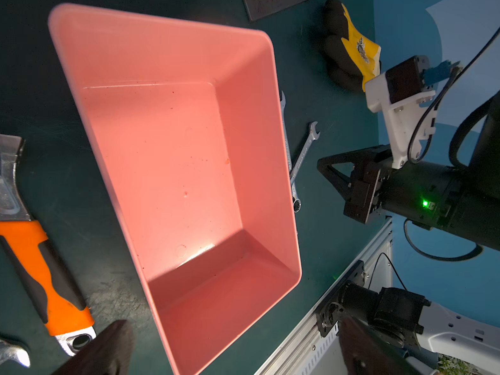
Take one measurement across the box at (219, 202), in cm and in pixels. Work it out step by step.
Physical span ~ 24.4 cm
Endpoints: (152, 16), (261, 316)
Span in the image = sqrt((261 - 152)**2 + (316 - 16)**2) = 319 px
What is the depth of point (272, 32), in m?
0.291
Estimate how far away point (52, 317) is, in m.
0.166
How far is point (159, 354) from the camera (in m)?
0.236
